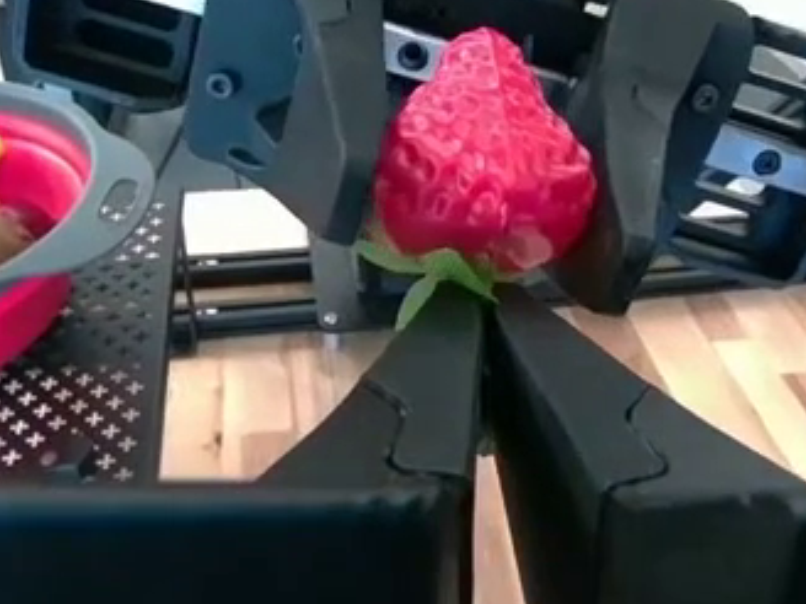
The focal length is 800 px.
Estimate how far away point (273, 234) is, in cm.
67.8
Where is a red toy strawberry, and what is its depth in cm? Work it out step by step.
Position in the image: (485, 185)
Opposite edges: (381, 224), (559, 115)
Span in the image = sqrt((559 - 381)^2 + (224 - 115)^2) = 209 px
Physical span ≈ 2.9 cm
Distance from the camera = focal length * physical span / span in the image = 800 * 2.9 / 209 = 11.1 cm
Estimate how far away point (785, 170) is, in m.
0.178
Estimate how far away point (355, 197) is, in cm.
10.5
